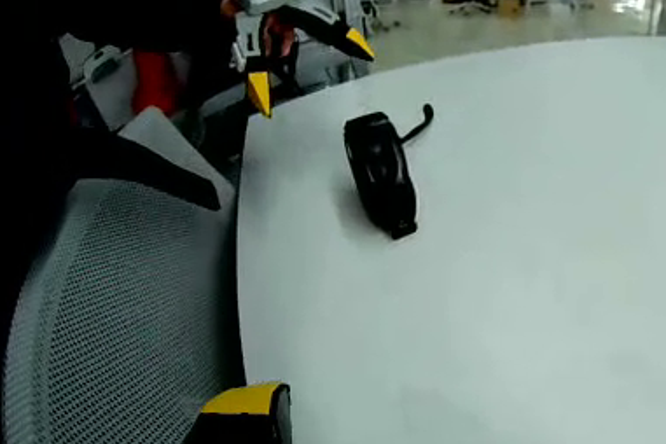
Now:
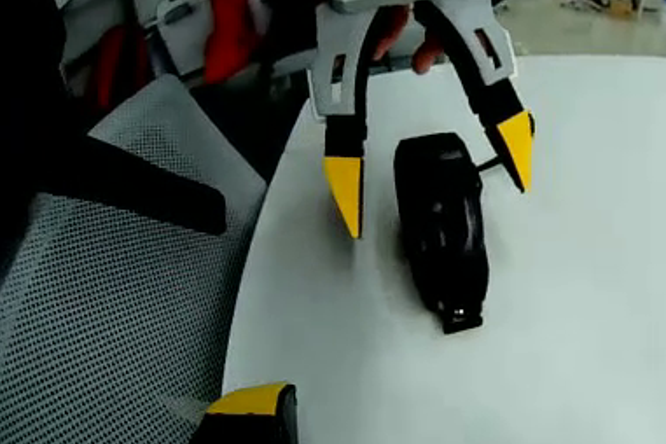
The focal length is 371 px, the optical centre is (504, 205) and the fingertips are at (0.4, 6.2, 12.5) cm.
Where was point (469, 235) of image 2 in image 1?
[399, 168]
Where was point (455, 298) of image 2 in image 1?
[396, 213]
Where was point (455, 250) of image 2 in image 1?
[391, 179]
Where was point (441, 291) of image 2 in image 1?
[387, 211]
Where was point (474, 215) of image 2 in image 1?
[403, 157]
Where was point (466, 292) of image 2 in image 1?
[403, 209]
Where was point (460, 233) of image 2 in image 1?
[393, 167]
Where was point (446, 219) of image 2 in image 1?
[384, 158]
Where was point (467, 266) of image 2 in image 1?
[401, 190]
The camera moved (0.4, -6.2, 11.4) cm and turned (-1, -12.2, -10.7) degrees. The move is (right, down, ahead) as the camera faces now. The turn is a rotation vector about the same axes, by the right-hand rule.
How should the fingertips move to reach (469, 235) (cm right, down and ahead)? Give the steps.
Same point in image 1: (399, 168)
Lens distortion: small
With the camera's turn undone = (399, 168) rotated by (1, 12.2, 10.7) degrees = (489, 152)
Shift in y = 152 - 235 = -83 px
Pixels from centre = 152 - 205 = -53 px
Depth = (focal length * move down - pixels from centre * move ahead) / shift = (371 * (-6.2) - (-53) * 11.4) / (-83) = (-2300.2 - (-604.2)) / (-83) = -1696 / (-83) = 20.4 cm
Right of the camera = (x - centre x) * depth / focal length = (469 - 504) * 20.4 / 371 = -1.9 cm
Down from the camera = (y - centre y) * depth / focal length = (235 - 205) * 20.4 / 371 = 1.6 cm
From the fingertips = (right, down, depth) - fingertips = (-1.9, 1.6, 20.4) - (0.4, 6.2, 12.5) = (-2.3, -4.6, 7.9) cm
If I closed now, would that point be between the fingertips? no
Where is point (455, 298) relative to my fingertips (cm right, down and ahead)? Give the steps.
Same point in image 1: (396, 213)
Lens distortion: small
With the camera's turn undone = (396, 213) rotated by (1, 12.2, 10.7) degrees = (478, 194)
Shift in y = 194 - 298 = -104 px
Pixels from centre = 194 - 205 = -11 px
Depth = (focal length * move down - pixels from centre * move ahead) / shift = (371 * (-6.2) - (-11) * 11.4) / (-104) = (-2300.2 - (-125.4)) / (-104) = -2174.8 / (-104) = 20.9 cm
Right of the camera = (x - centre x) * depth / focal length = (455 - 504) * 20.9 / 371 = -2.8 cm
Down from the camera = (y - centre y) * depth / focal length = (298 - 205) * 20.9 / 371 = 5.2 cm
From the fingertips = (right, down, depth) - fingertips = (-2.8, 5.2, 20.9) - (0.4, 6.2, 12.5) = (-3.2, -1.0, 8.4) cm
If I closed now, would that point be between the fingertips? no
